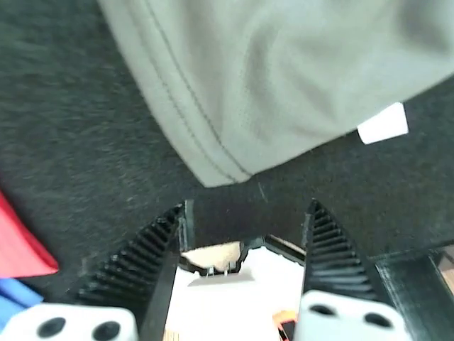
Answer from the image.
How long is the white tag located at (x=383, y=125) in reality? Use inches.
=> My estimate is 0.8 in.
